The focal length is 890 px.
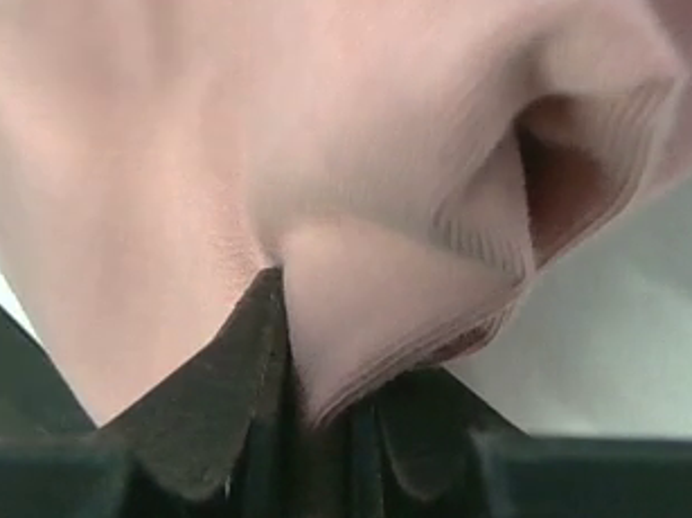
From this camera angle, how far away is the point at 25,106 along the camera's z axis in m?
0.208

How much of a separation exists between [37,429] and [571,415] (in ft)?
1.059

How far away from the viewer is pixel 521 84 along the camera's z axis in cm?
8.7

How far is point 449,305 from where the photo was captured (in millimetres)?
96

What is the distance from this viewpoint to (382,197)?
0.096 meters

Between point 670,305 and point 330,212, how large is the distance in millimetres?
71

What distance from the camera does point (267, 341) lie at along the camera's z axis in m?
0.110

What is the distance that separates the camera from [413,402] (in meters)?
0.091

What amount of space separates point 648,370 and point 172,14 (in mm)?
109

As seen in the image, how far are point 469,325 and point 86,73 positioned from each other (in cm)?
12.7

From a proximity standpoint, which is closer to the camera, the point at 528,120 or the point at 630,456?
the point at 630,456

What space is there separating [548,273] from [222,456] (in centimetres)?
9.8

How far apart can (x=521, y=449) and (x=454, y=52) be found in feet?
0.198

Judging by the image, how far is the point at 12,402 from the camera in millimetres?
434

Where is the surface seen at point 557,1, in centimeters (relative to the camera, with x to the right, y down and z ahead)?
(2.0, -2.5, 8.3)

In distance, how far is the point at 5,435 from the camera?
480 millimetres

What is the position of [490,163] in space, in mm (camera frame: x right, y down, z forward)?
(15, -10, 93)

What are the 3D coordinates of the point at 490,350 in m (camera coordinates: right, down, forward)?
(0.029, 0.018, 0.183)

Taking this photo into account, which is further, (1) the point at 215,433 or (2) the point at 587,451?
(1) the point at 215,433

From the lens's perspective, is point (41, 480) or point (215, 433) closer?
point (41, 480)

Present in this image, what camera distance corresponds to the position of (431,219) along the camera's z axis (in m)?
0.096
